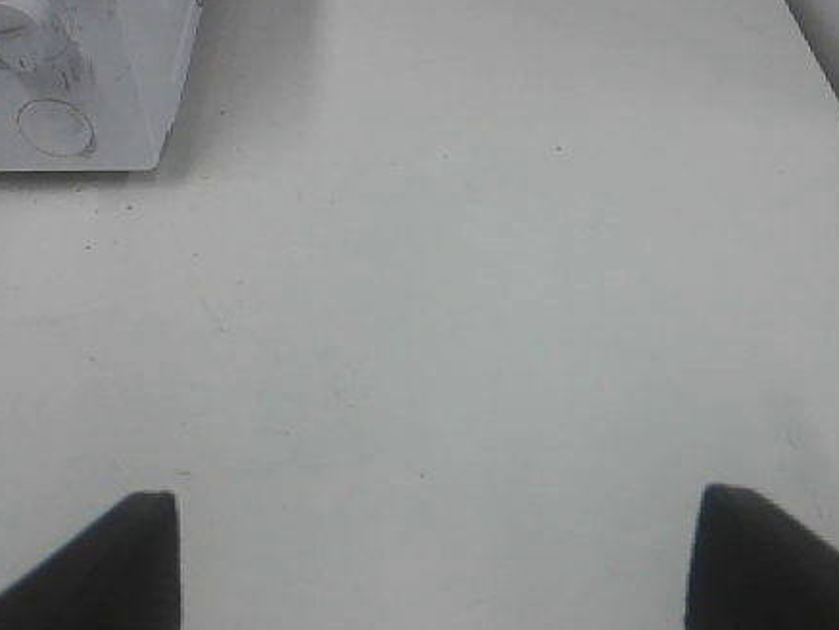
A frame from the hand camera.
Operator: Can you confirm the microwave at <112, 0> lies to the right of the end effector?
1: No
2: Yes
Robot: 1
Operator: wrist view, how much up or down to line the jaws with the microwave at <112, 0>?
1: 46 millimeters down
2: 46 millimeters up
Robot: 2
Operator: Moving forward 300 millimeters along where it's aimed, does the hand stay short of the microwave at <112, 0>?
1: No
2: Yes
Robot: 2
